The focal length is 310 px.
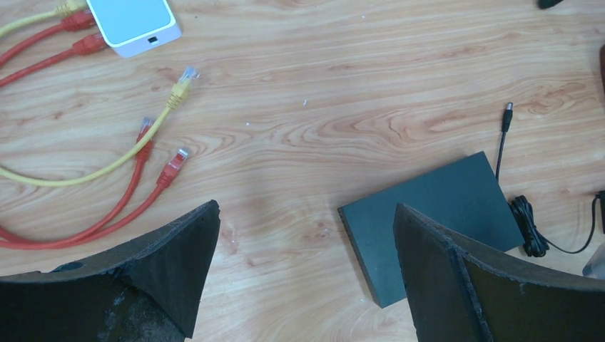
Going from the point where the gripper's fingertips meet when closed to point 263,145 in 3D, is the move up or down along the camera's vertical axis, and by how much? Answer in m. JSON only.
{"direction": "up", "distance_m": 0.046}

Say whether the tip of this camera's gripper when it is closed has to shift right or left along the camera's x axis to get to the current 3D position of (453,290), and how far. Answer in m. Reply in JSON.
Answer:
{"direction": "right", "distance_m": 0.044}

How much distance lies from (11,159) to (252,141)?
0.231 m

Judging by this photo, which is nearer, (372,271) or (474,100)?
(372,271)

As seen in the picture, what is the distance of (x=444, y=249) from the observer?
3.75 inches

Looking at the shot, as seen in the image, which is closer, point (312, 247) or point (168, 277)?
point (168, 277)

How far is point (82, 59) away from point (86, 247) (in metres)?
0.192

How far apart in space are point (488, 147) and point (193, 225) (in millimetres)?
334

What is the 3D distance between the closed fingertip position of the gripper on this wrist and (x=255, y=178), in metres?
0.171

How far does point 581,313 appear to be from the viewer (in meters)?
0.051

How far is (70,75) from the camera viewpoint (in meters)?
0.311

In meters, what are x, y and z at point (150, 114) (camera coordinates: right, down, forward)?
(-0.161, -0.061, 0.313)

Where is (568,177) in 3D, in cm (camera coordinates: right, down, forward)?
(29.2, 0.4, 34.2)

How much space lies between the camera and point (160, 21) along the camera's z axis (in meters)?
0.307

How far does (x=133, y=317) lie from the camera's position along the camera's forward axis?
7.5cm

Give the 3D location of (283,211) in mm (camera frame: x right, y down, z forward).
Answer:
(-24, 38, 309)

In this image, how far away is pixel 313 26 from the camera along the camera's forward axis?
34.4cm

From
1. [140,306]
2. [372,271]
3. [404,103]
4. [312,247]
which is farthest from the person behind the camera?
[404,103]

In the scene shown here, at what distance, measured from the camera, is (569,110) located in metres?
0.356

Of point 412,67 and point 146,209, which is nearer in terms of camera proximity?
point 146,209

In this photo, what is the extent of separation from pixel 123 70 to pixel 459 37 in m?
0.375

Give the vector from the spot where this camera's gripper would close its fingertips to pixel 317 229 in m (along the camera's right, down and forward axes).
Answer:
(0.011, 0.038, 0.160)

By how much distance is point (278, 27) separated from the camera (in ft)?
1.117

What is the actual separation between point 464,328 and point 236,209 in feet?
0.819

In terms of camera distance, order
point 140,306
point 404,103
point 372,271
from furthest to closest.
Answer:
point 404,103 → point 372,271 → point 140,306

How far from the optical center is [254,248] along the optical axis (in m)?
0.301

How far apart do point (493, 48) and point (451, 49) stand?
0.053 metres
